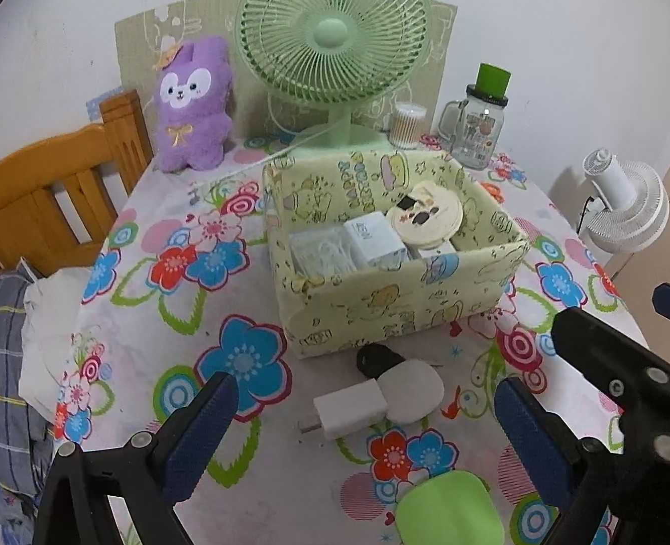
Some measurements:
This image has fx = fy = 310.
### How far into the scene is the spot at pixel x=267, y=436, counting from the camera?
Approximately 206 millimetres.

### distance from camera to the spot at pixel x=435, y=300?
225 millimetres.

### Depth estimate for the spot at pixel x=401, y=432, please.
Its depth is about 209 millimetres.

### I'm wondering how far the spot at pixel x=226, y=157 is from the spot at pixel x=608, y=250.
roughly 902 millimetres

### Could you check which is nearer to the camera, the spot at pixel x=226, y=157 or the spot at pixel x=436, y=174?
That's the spot at pixel x=436, y=174.

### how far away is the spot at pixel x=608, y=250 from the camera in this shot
The camera is 562 millimetres from the spot at pixel x=608, y=250.

